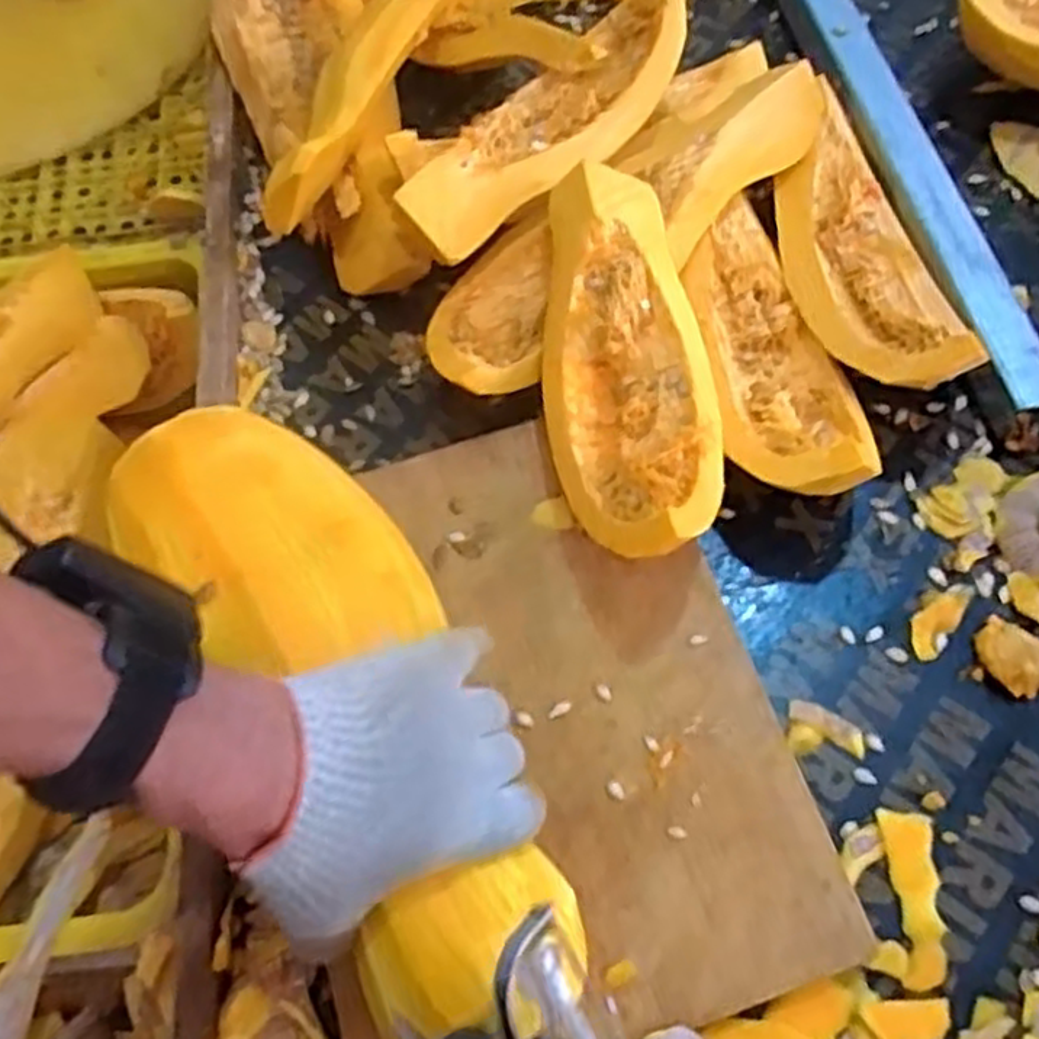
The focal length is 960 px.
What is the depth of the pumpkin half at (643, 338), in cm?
61.3
